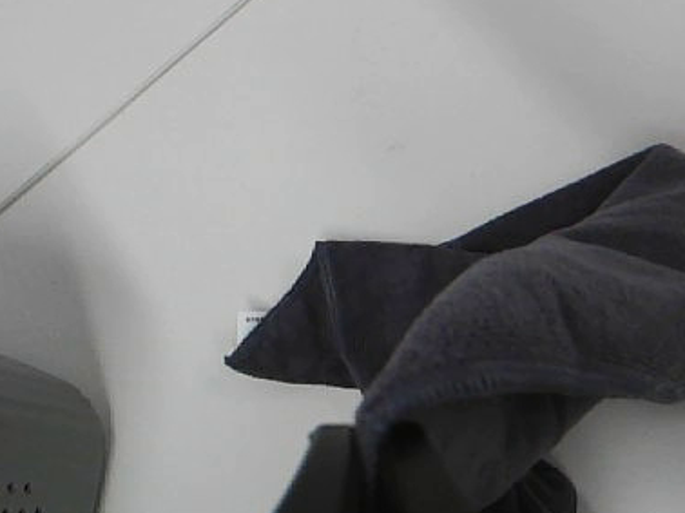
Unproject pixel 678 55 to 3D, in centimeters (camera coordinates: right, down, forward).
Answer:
(14.5, -8.7, 38.4)

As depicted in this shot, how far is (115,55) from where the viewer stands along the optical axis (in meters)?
0.508

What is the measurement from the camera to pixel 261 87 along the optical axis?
0.464 metres

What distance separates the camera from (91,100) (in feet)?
1.662

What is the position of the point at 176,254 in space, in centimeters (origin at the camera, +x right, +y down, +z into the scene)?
(-8.4, -0.1, 45.8)

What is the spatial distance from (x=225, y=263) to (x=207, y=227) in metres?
0.023

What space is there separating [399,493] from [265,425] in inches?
12.79

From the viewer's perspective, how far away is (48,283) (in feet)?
1.590

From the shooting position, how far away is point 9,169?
516 millimetres

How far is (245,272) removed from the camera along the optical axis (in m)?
0.439

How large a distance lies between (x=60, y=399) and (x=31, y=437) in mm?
37

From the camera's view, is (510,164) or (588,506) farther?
(510,164)

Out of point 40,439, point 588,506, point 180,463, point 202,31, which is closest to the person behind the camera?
point 588,506

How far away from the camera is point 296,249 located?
43.2cm

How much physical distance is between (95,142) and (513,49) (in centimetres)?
23.4

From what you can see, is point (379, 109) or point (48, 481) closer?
point (48, 481)

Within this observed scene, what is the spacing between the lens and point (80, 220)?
1.599ft

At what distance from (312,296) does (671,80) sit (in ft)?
0.603

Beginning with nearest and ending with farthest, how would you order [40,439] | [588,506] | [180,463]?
[588,506]
[40,439]
[180,463]

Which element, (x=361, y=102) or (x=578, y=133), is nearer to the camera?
(x=578, y=133)

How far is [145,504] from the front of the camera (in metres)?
0.427

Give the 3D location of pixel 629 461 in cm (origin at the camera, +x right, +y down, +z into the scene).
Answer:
(11.2, 8.0, 34.9)

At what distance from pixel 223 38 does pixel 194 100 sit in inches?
1.46
